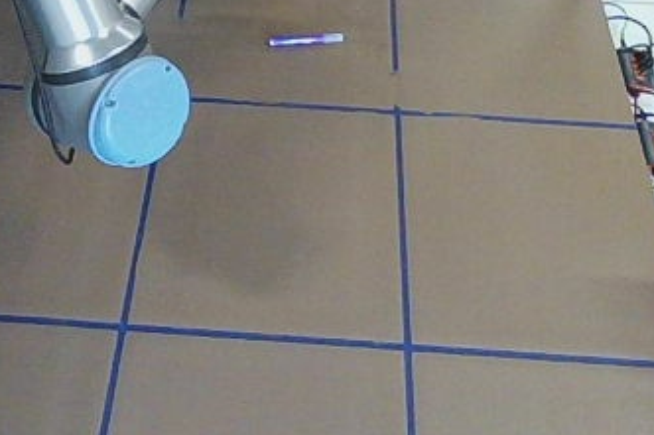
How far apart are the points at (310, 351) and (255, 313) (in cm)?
9.3
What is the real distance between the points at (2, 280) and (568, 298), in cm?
82.0
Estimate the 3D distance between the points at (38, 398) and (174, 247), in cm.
27.5
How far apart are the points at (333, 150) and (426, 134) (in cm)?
16.1
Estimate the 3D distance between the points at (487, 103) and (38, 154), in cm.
76.0
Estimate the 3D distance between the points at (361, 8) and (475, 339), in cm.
64.1
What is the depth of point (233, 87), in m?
1.267
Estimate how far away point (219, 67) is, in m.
1.292
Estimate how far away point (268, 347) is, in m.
1.005
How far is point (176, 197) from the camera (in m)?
1.145
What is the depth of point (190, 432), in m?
0.941
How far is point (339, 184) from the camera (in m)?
1.154
